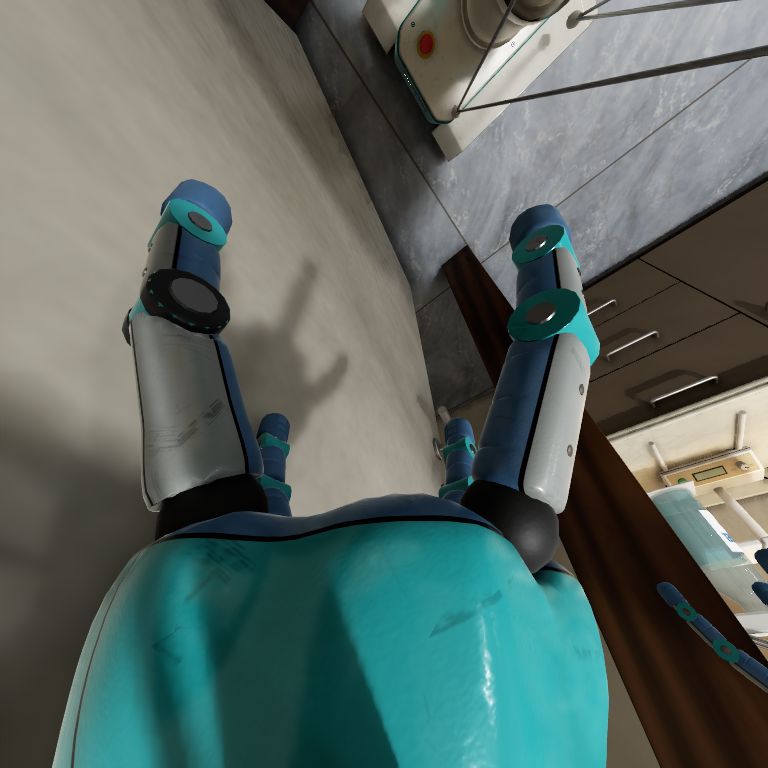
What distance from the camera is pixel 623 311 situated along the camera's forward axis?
1.16 metres

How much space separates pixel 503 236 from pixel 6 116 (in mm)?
1449

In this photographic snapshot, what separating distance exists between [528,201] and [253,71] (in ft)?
3.77

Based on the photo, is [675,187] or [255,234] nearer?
[255,234]

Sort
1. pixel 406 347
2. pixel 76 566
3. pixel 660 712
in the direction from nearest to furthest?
1. pixel 76 566
2. pixel 660 712
3. pixel 406 347

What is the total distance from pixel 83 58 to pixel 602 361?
140.1 cm

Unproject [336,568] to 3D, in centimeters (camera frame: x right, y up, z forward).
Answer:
(-0.5, -1.9, 2.9)

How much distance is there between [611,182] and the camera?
1.13m

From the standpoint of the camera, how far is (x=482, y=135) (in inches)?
40.38

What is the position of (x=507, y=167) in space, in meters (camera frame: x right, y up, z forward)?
(0.480, 0.842, 1.091)

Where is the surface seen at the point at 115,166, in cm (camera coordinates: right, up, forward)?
(-14.3, 11.6, 14.9)

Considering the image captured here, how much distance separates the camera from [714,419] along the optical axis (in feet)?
2.70

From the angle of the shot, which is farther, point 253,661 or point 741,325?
point 741,325

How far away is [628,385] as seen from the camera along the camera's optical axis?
996 millimetres

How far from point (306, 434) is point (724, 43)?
1725mm

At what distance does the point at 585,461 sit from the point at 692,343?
2.769 ft

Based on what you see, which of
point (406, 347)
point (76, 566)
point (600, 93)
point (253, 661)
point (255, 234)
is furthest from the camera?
point (600, 93)

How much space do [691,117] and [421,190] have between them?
3.183 ft

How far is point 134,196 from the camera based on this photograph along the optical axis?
15.4 cm

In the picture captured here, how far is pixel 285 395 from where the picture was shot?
0.700ft

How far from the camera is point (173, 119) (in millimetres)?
205

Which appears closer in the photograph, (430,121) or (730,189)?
(430,121)

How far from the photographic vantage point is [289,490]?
0.12 m
